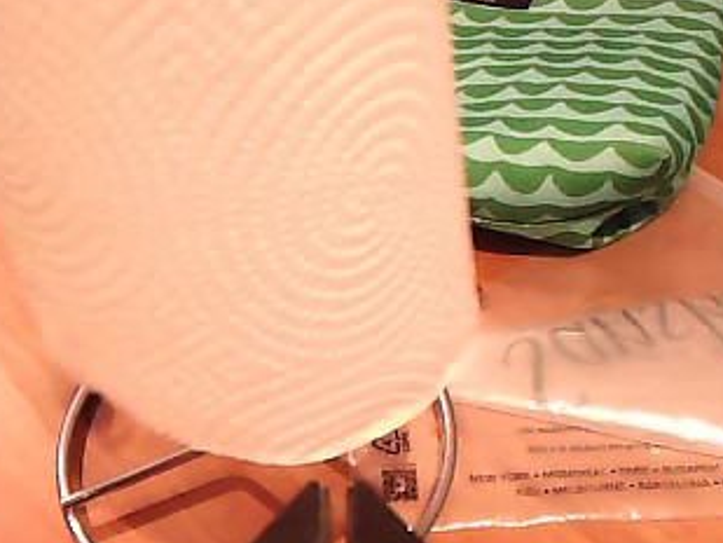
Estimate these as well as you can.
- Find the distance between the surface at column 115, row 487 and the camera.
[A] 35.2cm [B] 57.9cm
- [A]
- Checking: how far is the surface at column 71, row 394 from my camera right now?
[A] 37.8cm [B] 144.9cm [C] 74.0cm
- [A]
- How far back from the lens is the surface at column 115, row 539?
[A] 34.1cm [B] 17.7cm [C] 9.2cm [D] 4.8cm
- [A]
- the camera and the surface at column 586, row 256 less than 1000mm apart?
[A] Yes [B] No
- [A]
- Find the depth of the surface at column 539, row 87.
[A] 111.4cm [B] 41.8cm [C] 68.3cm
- [B]
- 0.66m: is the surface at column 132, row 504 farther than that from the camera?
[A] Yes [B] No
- [B]
